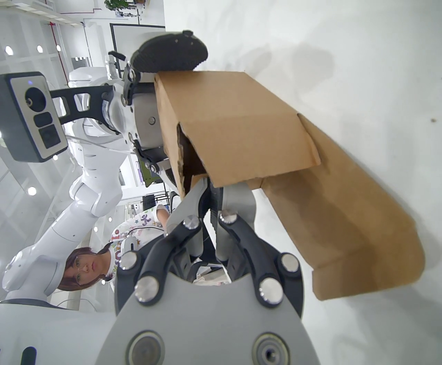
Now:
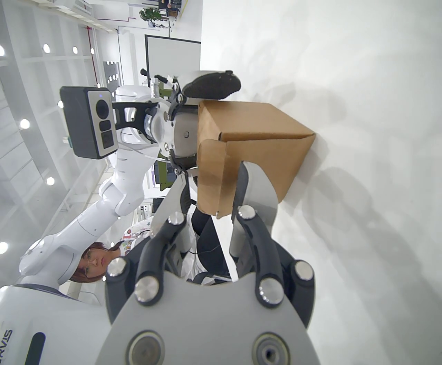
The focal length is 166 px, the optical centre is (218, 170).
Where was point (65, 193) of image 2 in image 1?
[50, 201]
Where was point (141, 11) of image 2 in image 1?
[106, 1]
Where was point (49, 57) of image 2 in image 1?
[12, 59]
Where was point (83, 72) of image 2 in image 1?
[51, 71]
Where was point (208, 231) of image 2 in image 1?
hidden
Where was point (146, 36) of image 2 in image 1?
[112, 24]
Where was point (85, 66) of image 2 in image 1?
[52, 65]
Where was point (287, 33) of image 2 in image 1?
out of view
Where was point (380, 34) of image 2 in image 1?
out of view
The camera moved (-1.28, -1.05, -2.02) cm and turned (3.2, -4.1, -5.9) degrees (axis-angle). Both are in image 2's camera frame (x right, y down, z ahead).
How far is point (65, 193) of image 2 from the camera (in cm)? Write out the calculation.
Same point in image 1: (50, 201)
Lens distortion: too large to triangulate
Estimated depth ≈ 427.1 cm
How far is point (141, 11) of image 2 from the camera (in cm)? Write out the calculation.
Same point in image 1: (106, 1)
Lens distortion: too large to triangulate
Estimated depth ≈ 348.7 cm
